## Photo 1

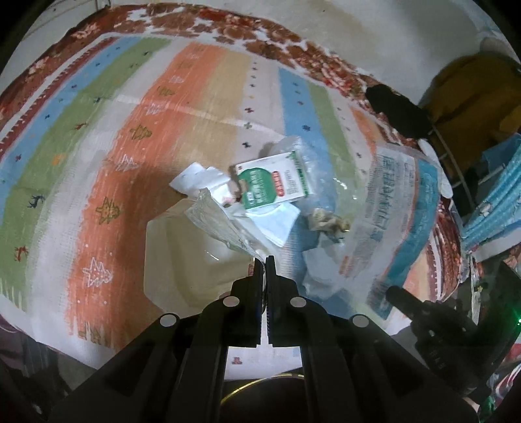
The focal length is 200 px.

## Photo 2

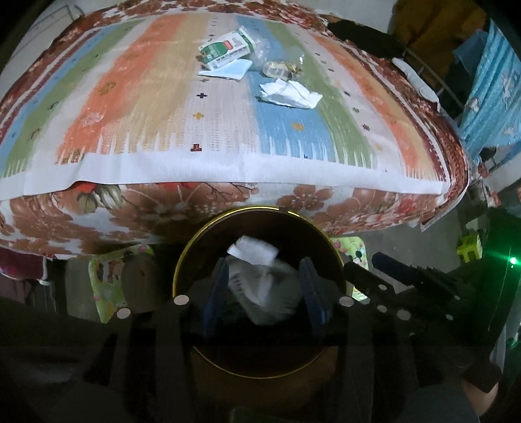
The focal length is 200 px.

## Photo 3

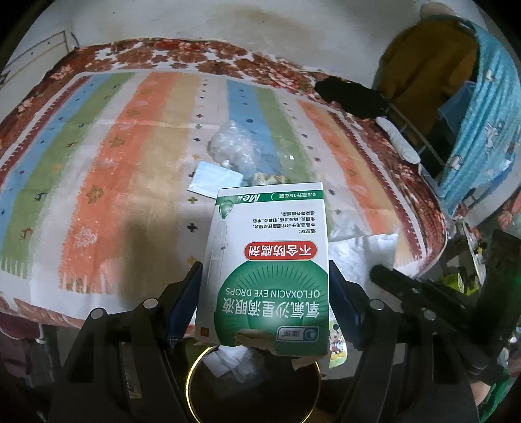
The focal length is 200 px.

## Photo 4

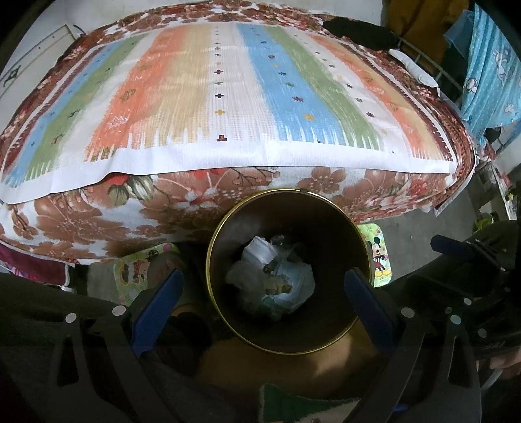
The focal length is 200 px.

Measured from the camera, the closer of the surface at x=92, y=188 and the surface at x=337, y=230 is the surface at x=92, y=188.
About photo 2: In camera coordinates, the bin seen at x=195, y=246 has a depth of 246 millimetres.
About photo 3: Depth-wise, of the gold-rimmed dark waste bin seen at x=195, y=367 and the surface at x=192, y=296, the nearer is the surface at x=192, y=296.
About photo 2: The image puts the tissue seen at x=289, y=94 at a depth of 300 millimetres.
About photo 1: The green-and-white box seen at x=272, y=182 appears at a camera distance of 277 millimetres.
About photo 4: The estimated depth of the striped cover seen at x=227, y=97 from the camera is 296 millimetres.
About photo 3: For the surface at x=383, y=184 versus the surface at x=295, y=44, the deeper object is the surface at x=295, y=44.
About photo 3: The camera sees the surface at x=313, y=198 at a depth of 114 millimetres.
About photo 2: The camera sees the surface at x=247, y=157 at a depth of 241 millimetres.
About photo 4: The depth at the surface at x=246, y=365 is 232 millimetres.
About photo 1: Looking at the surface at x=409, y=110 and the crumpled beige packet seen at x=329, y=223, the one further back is the surface at x=409, y=110.
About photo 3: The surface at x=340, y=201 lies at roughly 487 millimetres from the camera.
